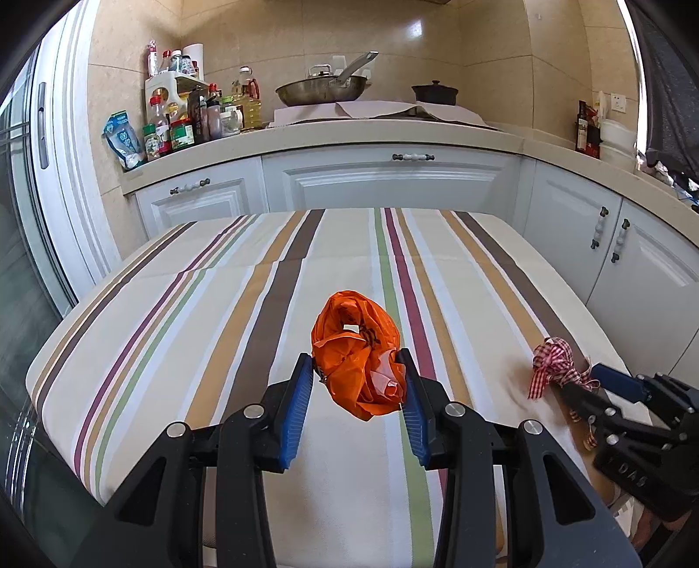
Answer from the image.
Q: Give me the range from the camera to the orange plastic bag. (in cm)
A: I'd say 10.0 centimetres.
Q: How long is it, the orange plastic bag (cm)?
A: Probably 5.6 centimetres.
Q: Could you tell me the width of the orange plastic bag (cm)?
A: About 3.6 centimetres, judging by the image.
